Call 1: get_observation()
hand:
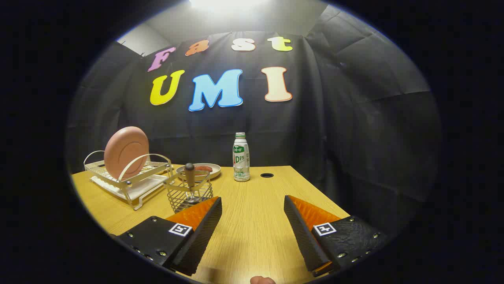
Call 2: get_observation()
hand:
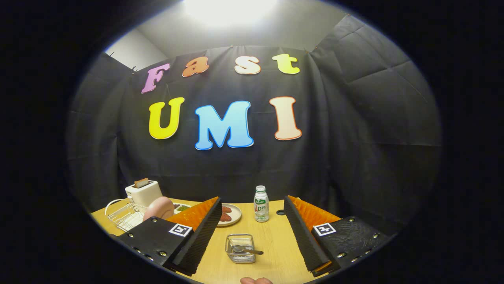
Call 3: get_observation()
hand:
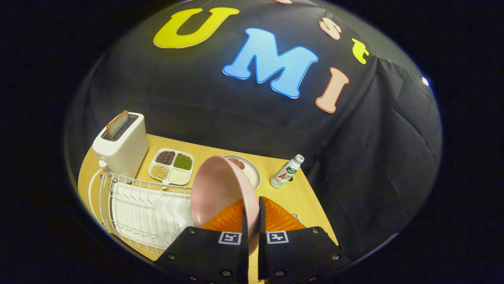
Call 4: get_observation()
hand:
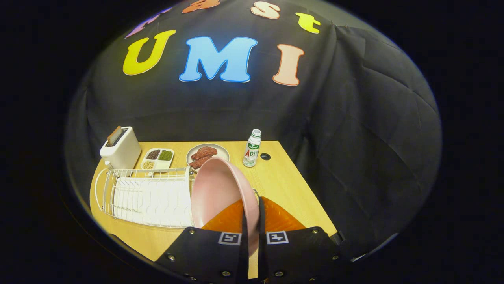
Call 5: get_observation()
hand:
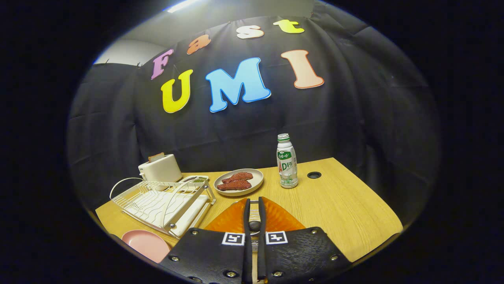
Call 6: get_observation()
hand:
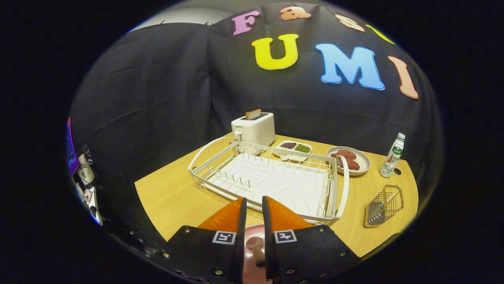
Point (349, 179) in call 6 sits 356 millimeters from the camera.
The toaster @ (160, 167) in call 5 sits 512 millimeters from the camera.
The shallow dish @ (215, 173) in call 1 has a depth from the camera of 480 millimeters.
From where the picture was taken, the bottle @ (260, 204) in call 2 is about 452 millimeters away.
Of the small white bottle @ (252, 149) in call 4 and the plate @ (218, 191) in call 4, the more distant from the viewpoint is the small white bottle.
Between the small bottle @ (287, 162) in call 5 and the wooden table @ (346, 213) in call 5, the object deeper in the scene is the small bottle.
